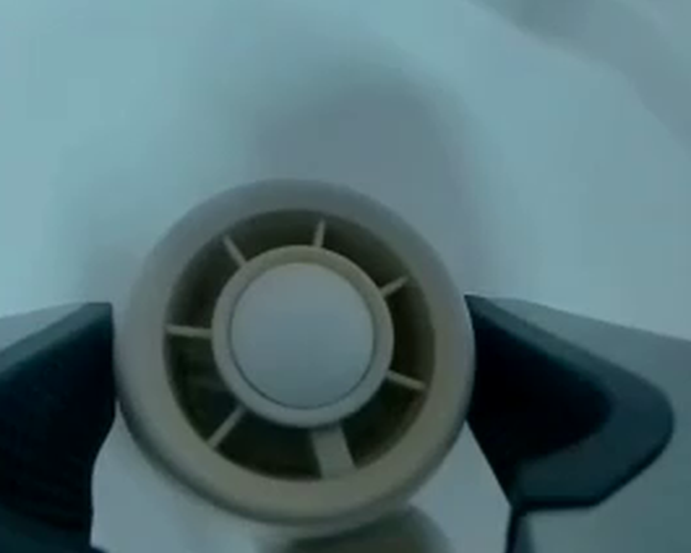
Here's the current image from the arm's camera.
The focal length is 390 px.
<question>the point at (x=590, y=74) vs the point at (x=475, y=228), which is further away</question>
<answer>point at (x=590, y=74)</answer>
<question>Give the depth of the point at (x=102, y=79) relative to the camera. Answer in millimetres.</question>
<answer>155</answer>
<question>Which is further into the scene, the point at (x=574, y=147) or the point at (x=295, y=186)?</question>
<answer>point at (x=574, y=147)</answer>
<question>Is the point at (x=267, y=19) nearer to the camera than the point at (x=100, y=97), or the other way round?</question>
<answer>point at (x=100, y=97)</answer>
